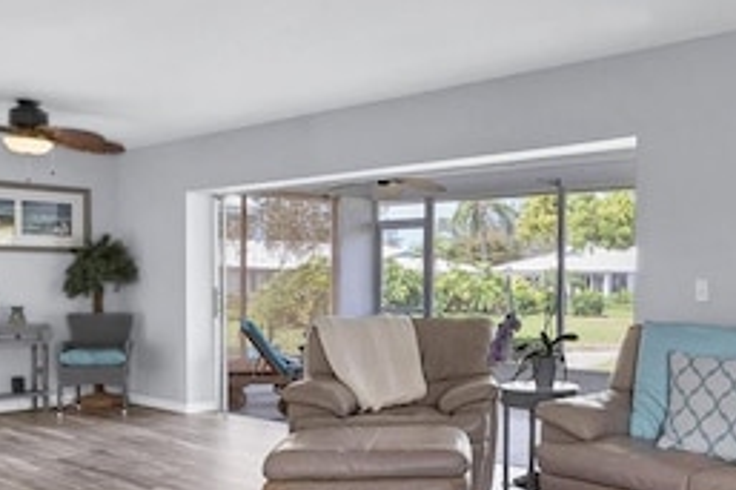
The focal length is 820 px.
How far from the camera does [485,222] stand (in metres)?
8.10

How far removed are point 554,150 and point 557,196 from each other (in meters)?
2.45

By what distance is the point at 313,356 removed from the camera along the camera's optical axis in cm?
482

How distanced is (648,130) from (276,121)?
360 cm

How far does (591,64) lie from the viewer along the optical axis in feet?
15.3

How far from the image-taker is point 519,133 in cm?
504

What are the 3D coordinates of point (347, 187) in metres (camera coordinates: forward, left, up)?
(8.74, 0.12, 0.56)

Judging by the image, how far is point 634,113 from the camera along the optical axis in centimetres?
440

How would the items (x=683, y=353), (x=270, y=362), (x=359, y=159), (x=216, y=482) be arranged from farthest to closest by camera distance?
(x=270, y=362) → (x=359, y=159) → (x=216, y=482) → (x=683, y=353)

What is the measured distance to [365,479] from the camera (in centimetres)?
357

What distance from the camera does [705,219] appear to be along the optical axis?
13.2 ft

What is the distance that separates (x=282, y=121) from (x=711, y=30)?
3932mm

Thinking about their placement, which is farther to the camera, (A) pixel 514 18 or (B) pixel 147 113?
(B) pixel 147 113

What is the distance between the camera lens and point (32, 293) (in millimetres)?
8766

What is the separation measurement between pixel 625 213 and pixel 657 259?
2741 mm

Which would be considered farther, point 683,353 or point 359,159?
point 359,159

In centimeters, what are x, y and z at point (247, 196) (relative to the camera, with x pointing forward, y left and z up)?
(862, 105, 44)

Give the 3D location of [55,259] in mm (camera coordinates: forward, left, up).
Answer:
(8919, 2809, -180)

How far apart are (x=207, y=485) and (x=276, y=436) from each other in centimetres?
156

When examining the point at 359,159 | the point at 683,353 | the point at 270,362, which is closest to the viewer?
the point at 683,353

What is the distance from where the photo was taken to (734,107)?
393 centimetres

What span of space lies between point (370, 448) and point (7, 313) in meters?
5.90
